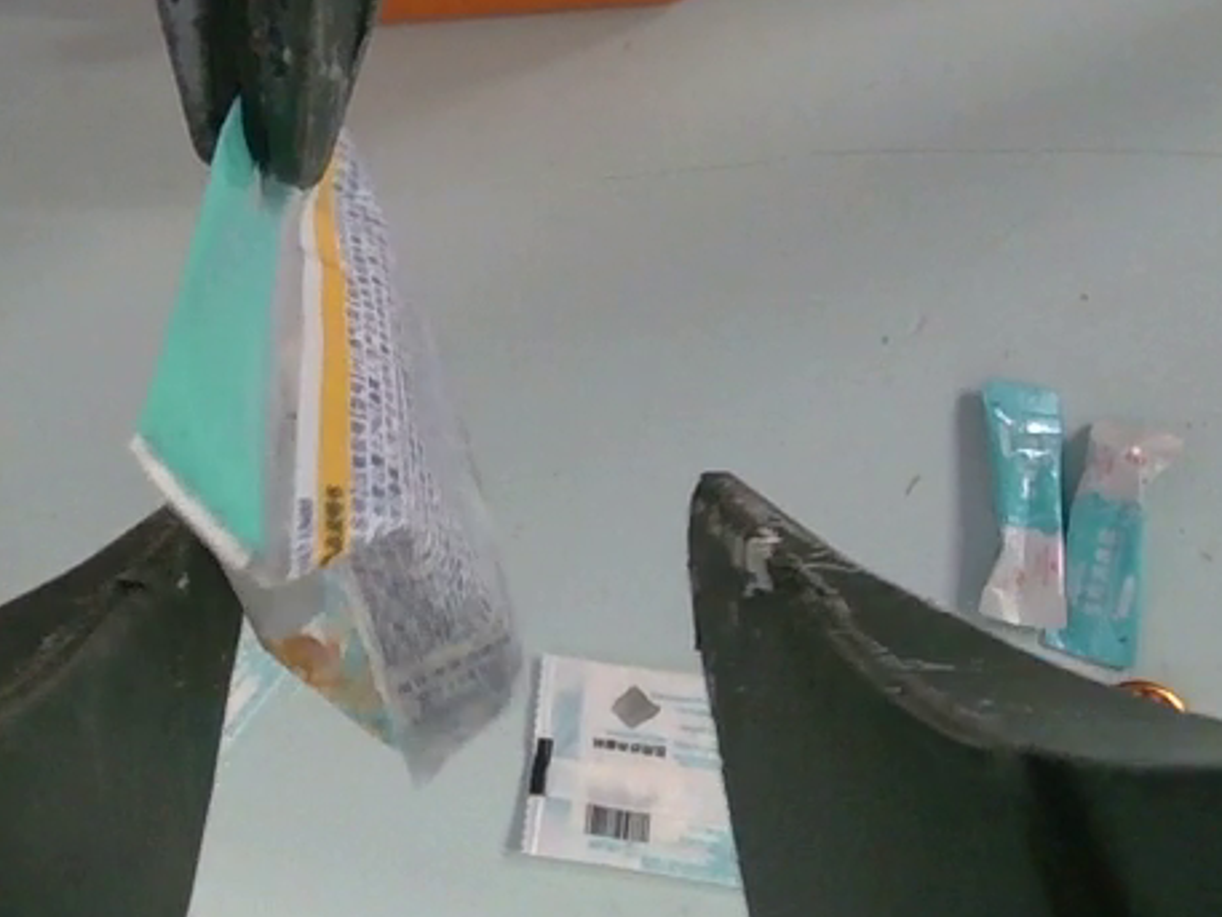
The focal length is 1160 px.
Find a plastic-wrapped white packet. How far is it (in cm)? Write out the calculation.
Position in the image: (621, 790)
Opposite edges: (626, 867), (651, 668)
Span in pixels = sqrt((651 - 626)^2 + (867 - 668)^2) = 201 px
Physical span: about 5.8 cm
Distance from the camera = focal length * physical span / span in pixels = 1160 * 5.8 / 201 = 33.5 cm
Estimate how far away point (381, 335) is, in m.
0.129
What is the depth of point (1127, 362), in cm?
36.2
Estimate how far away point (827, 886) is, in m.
0.094
